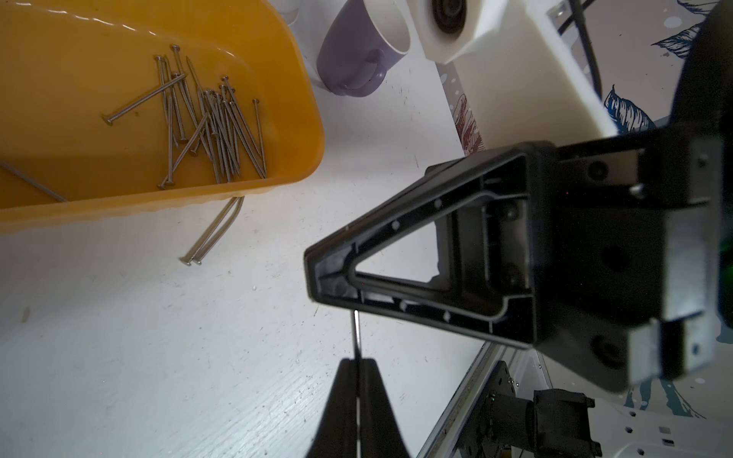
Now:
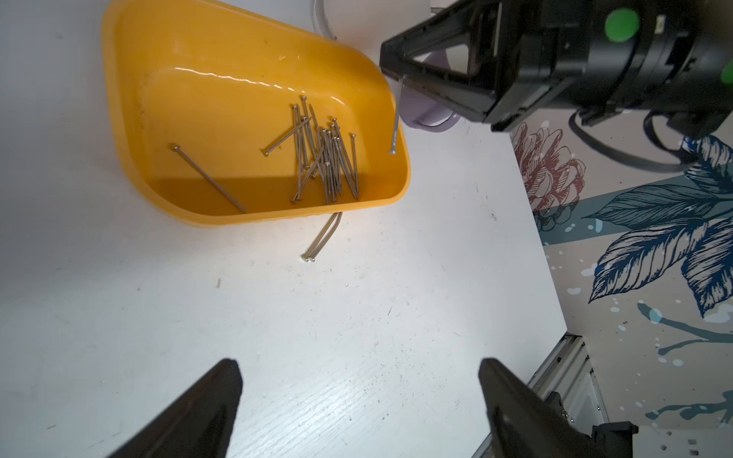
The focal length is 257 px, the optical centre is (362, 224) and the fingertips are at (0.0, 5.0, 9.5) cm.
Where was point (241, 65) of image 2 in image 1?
out of view
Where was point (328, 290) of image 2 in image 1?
[226, 299]
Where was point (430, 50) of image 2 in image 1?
out of view
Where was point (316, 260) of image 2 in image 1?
[204, 262]
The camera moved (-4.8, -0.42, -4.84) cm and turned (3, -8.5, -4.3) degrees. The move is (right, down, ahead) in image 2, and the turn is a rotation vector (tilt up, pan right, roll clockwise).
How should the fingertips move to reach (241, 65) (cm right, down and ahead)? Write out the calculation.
In image 1: out of view, so can't triangulate
Estimated depth ≈ 24.4 cm
Right of the camera ≈ -11.5 cm
Down from the camera ≈ -14.1 cm
From the fingertips = (right, down, depth) - fingertips = (-11.5, -14.1, 24.4) - (0.0, 5.0, 9.5) = (-11.5, -19.1, 14.9) cm
Between the fingers? no
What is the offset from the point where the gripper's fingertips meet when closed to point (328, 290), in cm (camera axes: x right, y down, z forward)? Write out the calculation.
In image 1: (226, 299)
Lens distortion: small
With the camera's turn undone = (226, 299) rotated by (-3, 8.5, 4.3) degrees = (265, 300)
Shift in x = 265 - 328 = -63 px
Pixels from centre = 265 - 362 = -97 px
Depth = (focal length * move right - pixels from centre * move ahead) / shift = (257 * (-4.8) - (-97) * (-4.84)) / (-63) = (-1233.6 - 469.48) / (-63) = -1703.08 / (-63) = 27.0 cm
Right of the camera ≈ -3.6 cm
Down from the camera ≈ 6.5 cm
From the fingertips = (right, down, depth) - fingertips = (-3.6, 6.5, 27.0) - (0.0, 5.0, 9.5) = (-3.6, 1.5, 17.5) cm
Between the fingers? no
